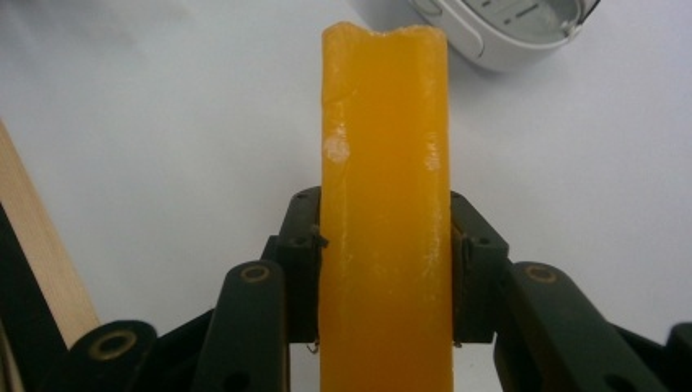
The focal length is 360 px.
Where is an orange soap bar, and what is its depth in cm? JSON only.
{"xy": [385, 276], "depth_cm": 7.9}
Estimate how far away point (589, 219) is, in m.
0.212
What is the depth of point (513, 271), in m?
0.071
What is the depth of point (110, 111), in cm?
22.5
